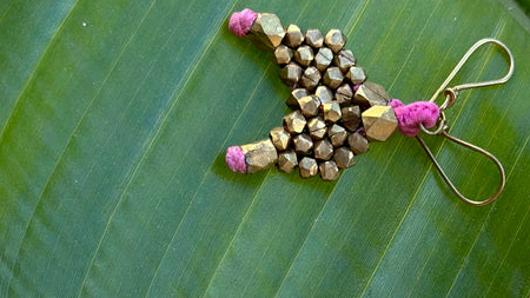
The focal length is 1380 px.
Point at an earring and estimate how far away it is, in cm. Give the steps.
Pixel: (345, 106)
Endpoints: (230, 28), (501, 163)
Span in the image = sqrt((501 - 230)**2 + (163 - 28)**2) = 303 px
Physical span ~ 5.4 cm
Distance = focal length * physical span / span in the image = 1380 * 5.4 / 303 = 24.6 cm
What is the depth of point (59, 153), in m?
0.243
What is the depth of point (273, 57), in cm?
24.7
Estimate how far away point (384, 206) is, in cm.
25.3
